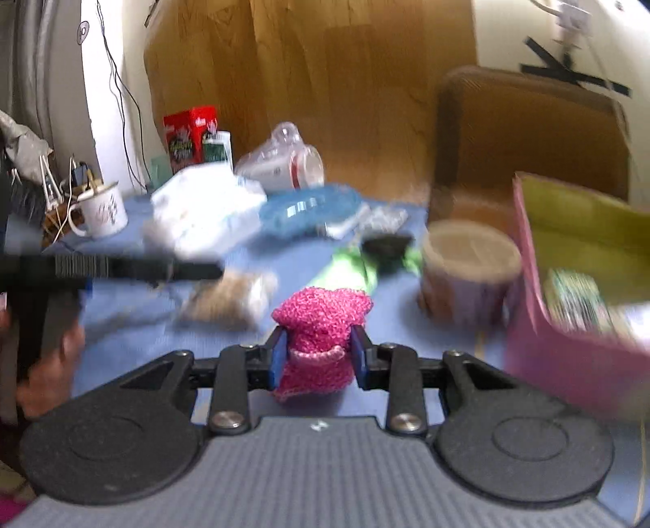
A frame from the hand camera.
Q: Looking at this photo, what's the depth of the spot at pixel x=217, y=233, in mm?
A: 307 mm
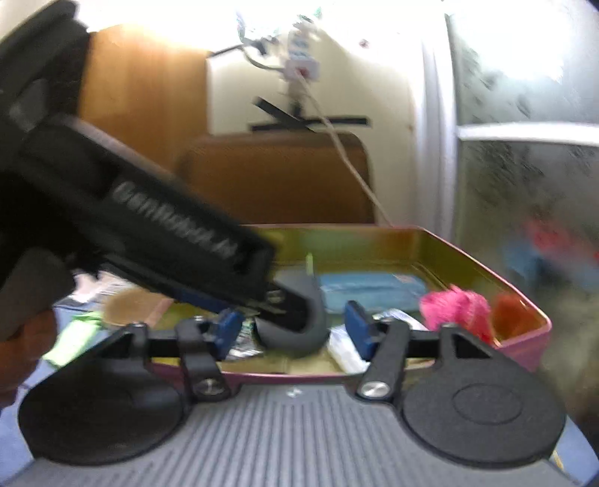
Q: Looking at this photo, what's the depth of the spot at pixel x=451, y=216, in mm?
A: 472 mm
